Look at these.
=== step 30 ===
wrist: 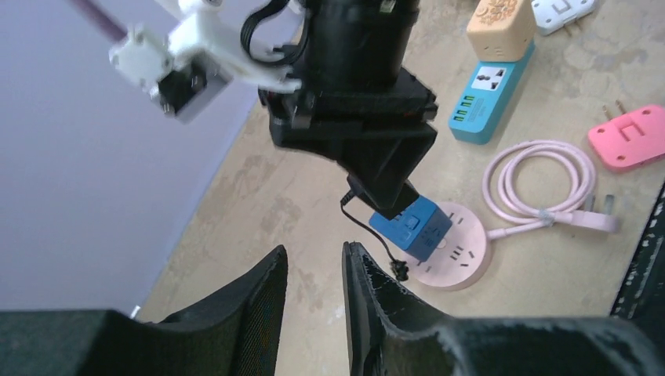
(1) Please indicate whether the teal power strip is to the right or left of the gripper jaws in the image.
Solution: Right.
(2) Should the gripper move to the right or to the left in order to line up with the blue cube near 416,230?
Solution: Right.
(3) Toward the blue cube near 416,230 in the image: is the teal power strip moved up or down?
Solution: Down.
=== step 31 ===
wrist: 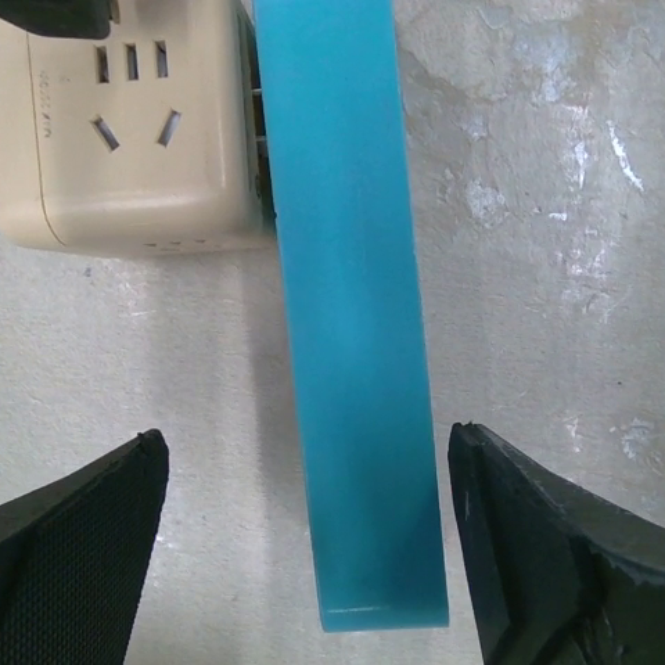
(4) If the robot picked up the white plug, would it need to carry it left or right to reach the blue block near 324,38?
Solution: Right.
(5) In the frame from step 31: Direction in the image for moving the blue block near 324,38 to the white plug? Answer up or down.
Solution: Down.
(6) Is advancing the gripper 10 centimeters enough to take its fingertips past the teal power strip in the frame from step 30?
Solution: Nope.
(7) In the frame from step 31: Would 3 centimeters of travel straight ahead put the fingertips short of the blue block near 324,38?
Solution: Yep.
